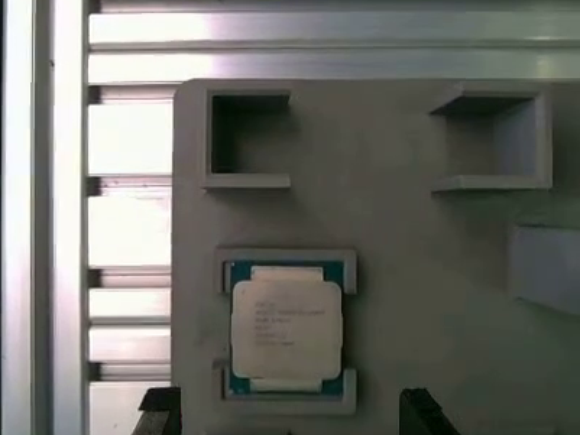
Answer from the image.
**Question:** How far is the spot at <457, 367> from where the picture was taken?
[1] 25 centimetres
[2] 43 centimetres
**Answer:** [1] 25 centimetres

**Question:** Find the real distance, not the image one, between the spot at <459, 255> and the spot at <320, 52>.
[1] 5 centimetres
[2] 10 centimetres
**Answer:** [2] 10 centimetres

**Question:** Along the viewing direction, how far away is the spot at <456, 129>?
[1] 6 centimetres
[2] 16 centimetres
[3] 25 centimetres
[4] 10 centimetres
**Answer:** [3] 25 centimetres

**Question:** please estimate depth for the spot at <459, 255>
[1] 14 centimetres
[2] 25 centimetres
**Answer:** [2] 25 centimetres

**Question:** How much distance separates the camera from the spot at <65, 168>?
[1] 24 centimetres
[2] 12 centimetres
**Answer:** [1] 24 centimetres

**Question:** camera to the spot at <421, 317> distance pls
[1] 12 centimetres
[2] 25 centimetres
**Answer:** [2] 25 centimetres

**Question:** What distance is there between the spot at <421, 317> and the spot at <456, 129>?
[1] 12 centimetres
[2] 6 centimetres
[3] 17 centimetres
[4] 8 centimetres
**Answer:** [4] 8 centimetres

**Question:** Can you estimate how far the spot at <65, 168> is from the spot at <485, 333>?
[1] 35 centimetres
[2] 19 centimetres
**Answer:** [2] 19 centimetres

